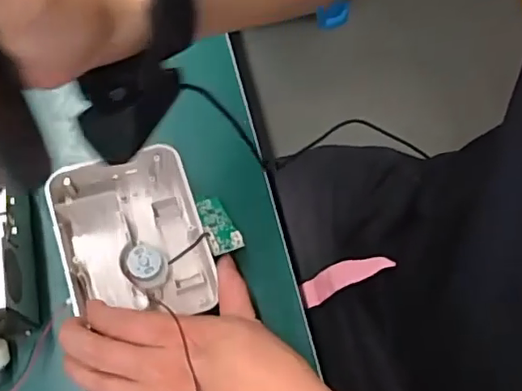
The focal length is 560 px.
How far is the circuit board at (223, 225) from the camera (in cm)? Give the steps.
Endpoints: (209, 198), (228, 254)
Actual size ≈ 4.4 cm
Apparent size = √((228 − 209)² + (254 − 198)²) = 59 px
Depth = focal length × actual size ÷ apparent size = 560 × 4.4 ÷ 59 = 41.8 cm
